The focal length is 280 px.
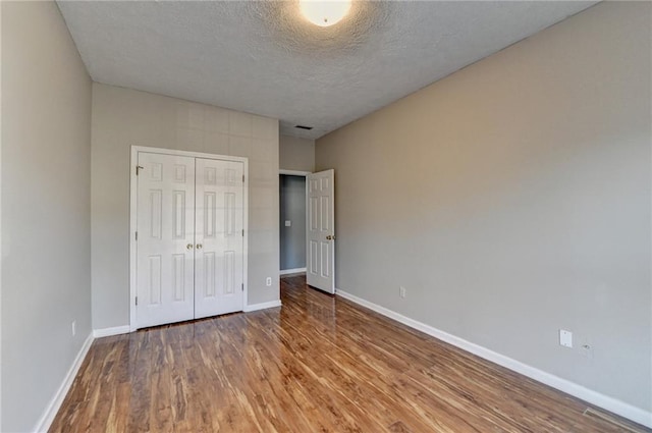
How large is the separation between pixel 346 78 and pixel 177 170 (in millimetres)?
2286

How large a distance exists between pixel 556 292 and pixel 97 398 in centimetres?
351

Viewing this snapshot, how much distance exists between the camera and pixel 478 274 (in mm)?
2670

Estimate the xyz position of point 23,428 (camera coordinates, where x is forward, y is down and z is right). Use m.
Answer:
(1.48, 1.12, -1.60)

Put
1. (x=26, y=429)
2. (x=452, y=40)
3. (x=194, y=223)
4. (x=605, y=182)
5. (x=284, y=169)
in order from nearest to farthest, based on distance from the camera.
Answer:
1. (x=26, y=429)
2. (x=605, y=182)
3. (x=452, y=40)
4. (x=194, y=223)
5. (x=284, y=169)

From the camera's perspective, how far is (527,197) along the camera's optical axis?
2.31m

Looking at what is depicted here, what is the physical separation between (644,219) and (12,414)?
3.70 m

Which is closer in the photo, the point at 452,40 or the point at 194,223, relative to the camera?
the point at 452,40

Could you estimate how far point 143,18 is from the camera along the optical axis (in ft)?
6.75

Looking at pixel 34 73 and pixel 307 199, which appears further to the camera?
pixel 307 199

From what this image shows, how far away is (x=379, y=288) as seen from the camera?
3822mm

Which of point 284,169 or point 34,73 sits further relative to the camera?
point 284,169

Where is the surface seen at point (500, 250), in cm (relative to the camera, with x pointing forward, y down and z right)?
(250, 30, 157)

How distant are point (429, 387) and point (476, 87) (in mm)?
2689

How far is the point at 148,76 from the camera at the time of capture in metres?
2.90

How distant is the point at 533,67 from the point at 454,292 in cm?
212

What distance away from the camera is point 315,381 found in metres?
2.21

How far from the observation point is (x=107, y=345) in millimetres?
2820

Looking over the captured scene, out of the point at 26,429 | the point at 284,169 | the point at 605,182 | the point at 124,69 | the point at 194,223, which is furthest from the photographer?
the point at 284,169

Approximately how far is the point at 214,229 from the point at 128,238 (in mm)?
921

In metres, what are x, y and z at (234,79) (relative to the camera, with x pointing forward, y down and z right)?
(2.96, -1.45, -0.97)

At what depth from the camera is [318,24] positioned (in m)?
1.93

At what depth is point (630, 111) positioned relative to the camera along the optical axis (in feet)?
5.95
